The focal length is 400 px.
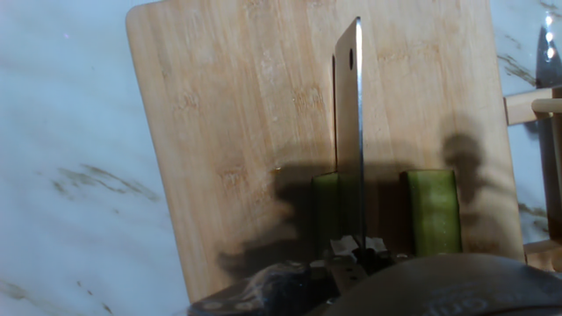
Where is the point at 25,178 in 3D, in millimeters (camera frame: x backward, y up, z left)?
(-284, -13, 187)

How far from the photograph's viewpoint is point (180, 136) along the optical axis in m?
0.265

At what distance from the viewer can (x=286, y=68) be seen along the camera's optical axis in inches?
10.32

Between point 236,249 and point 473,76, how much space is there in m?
0.197

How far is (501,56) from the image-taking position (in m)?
0.282

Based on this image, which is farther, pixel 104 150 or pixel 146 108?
pixel 104 150

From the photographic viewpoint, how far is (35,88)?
278 millimetres

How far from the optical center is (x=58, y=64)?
27.6cm

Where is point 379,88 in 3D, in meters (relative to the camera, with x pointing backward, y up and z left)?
(-0.264, 0.048, -0.062)

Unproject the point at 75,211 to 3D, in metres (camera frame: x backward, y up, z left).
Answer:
(-0.288, -0.037, 0.153)

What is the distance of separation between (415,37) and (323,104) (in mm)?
74

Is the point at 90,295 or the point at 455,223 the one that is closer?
the point at 455,223

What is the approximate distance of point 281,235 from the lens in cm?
27.5

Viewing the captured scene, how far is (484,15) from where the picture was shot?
0.259 m

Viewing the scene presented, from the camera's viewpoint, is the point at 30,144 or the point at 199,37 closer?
the point at 199,37

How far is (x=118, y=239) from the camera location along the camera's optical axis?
291 millimetres

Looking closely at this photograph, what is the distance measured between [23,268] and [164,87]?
0.171 meters

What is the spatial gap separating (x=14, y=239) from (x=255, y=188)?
0.592 ft

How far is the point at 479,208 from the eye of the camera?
0.274 meters

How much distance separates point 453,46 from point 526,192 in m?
0.123
